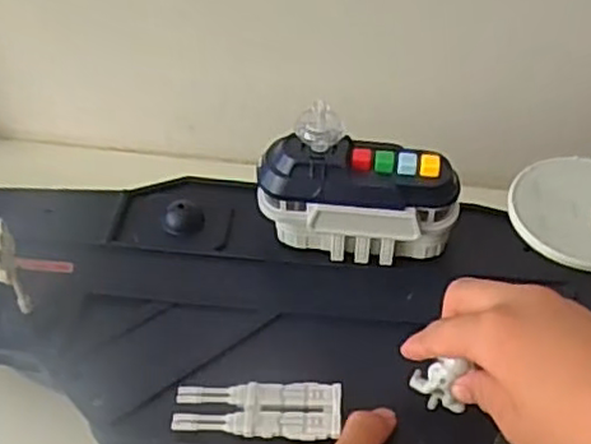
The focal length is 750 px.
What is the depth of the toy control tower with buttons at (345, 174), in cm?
48.2
